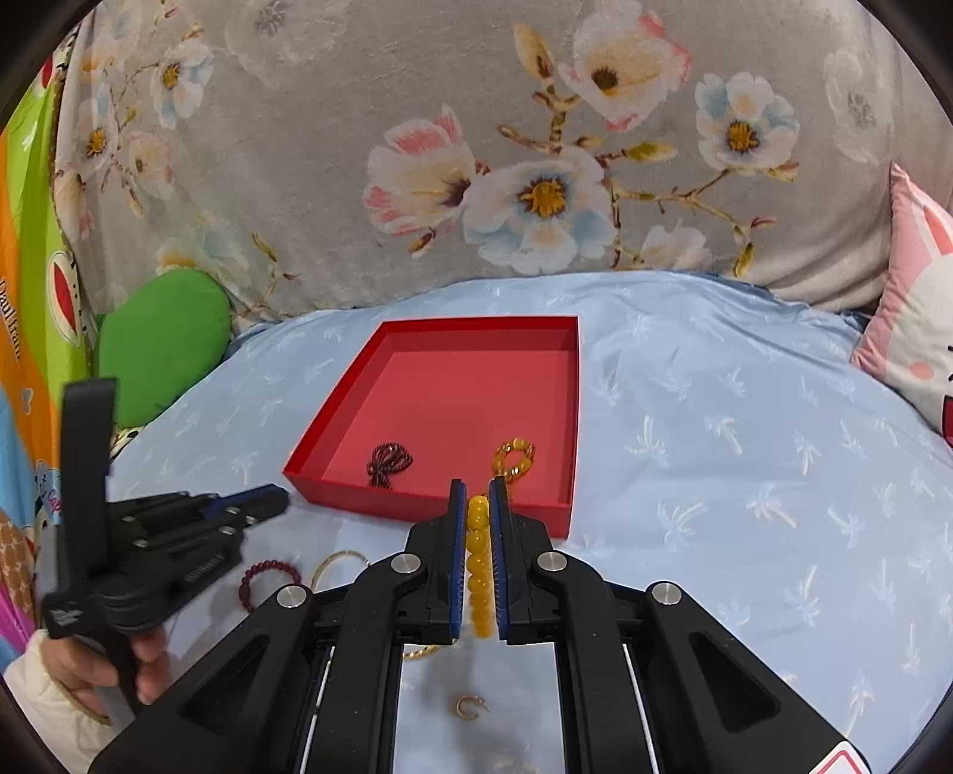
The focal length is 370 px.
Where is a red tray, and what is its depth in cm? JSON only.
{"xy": [557, 417], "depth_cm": 34.8}
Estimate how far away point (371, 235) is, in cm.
52.2
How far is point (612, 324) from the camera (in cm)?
42.1
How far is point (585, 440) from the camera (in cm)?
32.4
